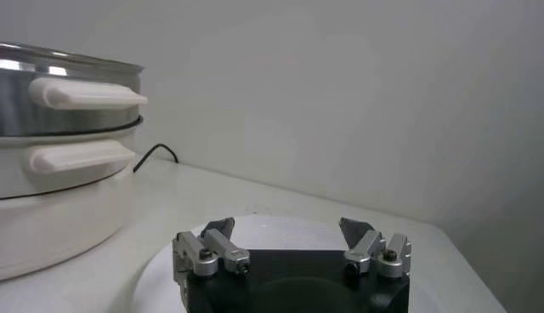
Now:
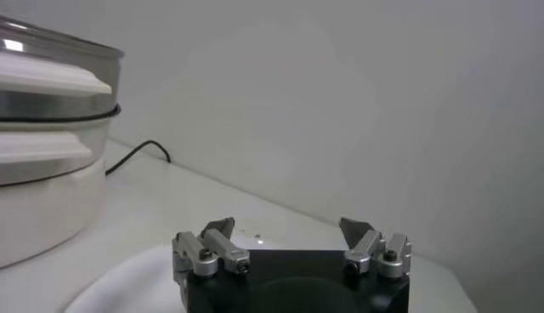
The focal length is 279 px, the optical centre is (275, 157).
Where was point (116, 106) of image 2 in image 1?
[139, 116]
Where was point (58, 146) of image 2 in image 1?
[108, 152]
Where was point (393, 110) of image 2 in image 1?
[376, 94]
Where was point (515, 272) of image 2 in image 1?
[493, 222]
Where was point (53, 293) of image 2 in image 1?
[116, 274]
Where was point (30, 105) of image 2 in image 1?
[84, 121]
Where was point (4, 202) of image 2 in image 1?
[70, 203]
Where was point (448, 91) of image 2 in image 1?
[422, 72]
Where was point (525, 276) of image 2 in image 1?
[501, 224]
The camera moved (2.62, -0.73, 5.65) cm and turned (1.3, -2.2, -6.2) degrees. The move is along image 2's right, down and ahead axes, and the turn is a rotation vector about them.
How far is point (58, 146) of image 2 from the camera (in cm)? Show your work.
Match in image 1: (108, 152)
Lens distortion: small
Corrected for the turn = (108, 152) rotated by (-1.3, 2.2, 6.2) degrees = (123, 141)
Shift in x = 123 - 58 = 65 px
Pixels from centre = 123 - 275 = -152 px
Depth = (focal length * move right - pixels from centre * move ahead) / shift = (279 * 2.62 - (-152) * 5.65) / 65 = (730.98 - (-858.8)) / 65 = 1589.78 / 65 = 24.5 cm
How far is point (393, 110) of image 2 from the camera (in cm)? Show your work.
Match in image 1: (376, 94)
Lens distortion: small
Corrected for the turn = (376, 94) rotated by (-1.3, 2.2, 6.2) degrees = (394, 112)
Shift in y = 112 - 110 = 2 px, too small to triangulate
Estimated depth: about 49.1 cm
